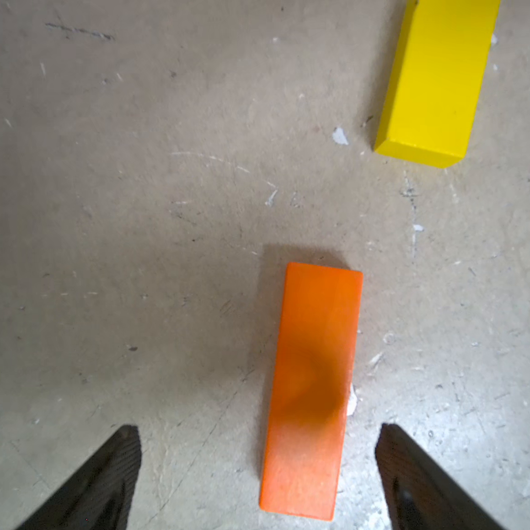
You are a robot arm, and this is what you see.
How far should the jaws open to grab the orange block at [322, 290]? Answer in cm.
2.9 centimetres
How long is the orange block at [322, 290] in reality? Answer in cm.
8.9 centimetres
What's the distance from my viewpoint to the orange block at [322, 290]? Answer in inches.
4.5 inches
